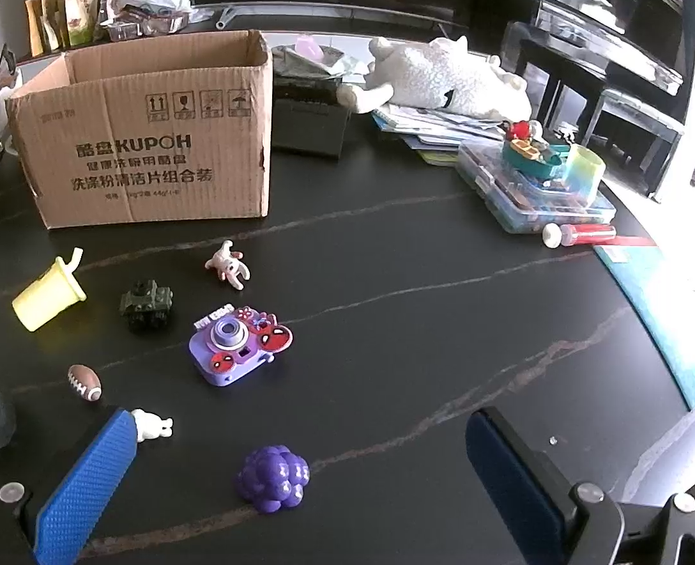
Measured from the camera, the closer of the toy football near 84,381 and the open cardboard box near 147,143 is the toy football.
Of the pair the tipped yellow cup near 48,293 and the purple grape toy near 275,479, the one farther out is the tipped yellow cup.
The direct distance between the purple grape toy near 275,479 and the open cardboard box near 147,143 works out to 26.7 centimeters.
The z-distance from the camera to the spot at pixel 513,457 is 8.4 centimeters.
